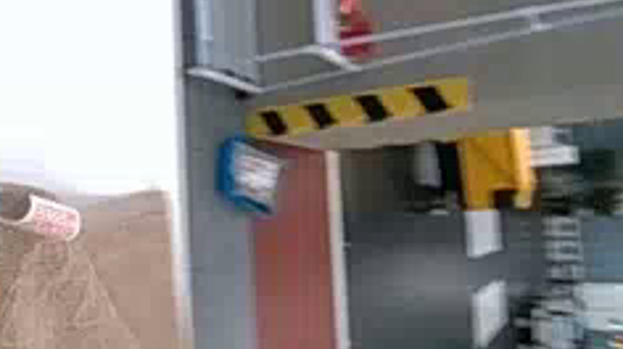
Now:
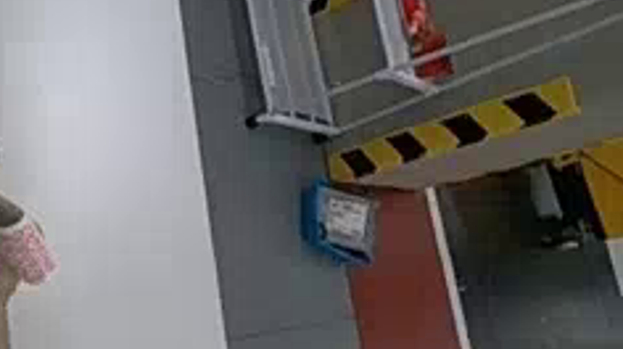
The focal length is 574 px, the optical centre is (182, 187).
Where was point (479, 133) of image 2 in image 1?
[384, 113]
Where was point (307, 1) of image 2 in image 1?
out of view
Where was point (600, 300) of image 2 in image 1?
[454, 260]
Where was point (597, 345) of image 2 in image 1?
[445, 298]
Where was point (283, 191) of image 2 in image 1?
[204, 143]
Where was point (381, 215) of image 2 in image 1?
[286, 173]
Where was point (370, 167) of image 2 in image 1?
[284, 128]
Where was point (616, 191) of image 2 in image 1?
[485, 170]
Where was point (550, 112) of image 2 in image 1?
[447, 105]
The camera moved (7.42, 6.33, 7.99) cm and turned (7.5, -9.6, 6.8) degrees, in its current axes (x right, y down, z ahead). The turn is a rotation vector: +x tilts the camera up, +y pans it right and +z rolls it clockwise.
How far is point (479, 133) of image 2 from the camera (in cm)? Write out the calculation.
Same point in image 1: (384, 113)
Lens distortion: small
Without the rotation = (384, 113) rotated by (-7.5, 9.6, -6.8) degrees = (490, 155)
Disparity in y = 155 − 133 = 22 px
Pixels from centre = 155 − 187 = -32 px
Depth = (focal length × move down − pixels from centre × move ahead) / disparity = (574 × 6.33 − (-32) × 7.99) / 22 = (3633.42 − (-255.68)) / 22 = 3889.1 / 22 = 176.8 cm
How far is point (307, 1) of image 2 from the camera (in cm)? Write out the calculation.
Same point in image 1: out of view, so can't triangulate
Depth by eye ≈ 215.2 cm
